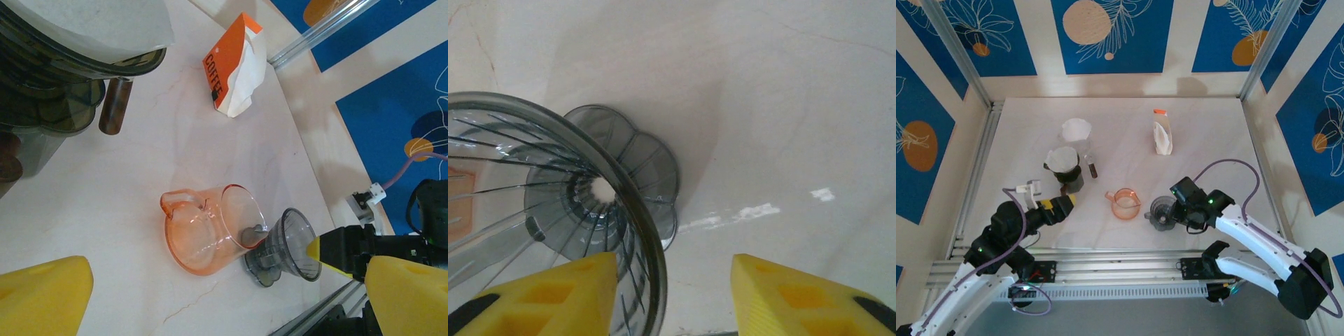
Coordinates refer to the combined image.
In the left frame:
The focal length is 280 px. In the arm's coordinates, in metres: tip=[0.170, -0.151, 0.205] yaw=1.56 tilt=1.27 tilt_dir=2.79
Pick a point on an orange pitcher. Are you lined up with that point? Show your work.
Orange pitcher: pixel (202, 234)
Going straight down, the gripper lands at: (29, 331)
Gap right in the picture ≈ 0.113 m
Gap up in the picture ≈ 0.095 m
Picture right, in the arm's axes = (cos(yaw), sin(yaw)) = (cos(1.56), sin(1.56)) = (0.011, 1.000)
Picture up, in the arm's axes = (-sin(yaw), cos(yaw)) = (-1.000, 0.011)
Move = gap right * picture right + gap up * picture up = 0.113 * (0.011, 1.000) + 0.095 * (-1.000, 0.011) = (-0.094, 0.114) m
Goal = tip + move = (0.170, -0.151) + (-0.094, 0.114) = (0.076, -0.037) m
Length of the move = sqrt((-0.094)^2 + 0.114^2) = 0.148 m
Lined up (within 0.02 m)? 0.148 >= 0.02, so no
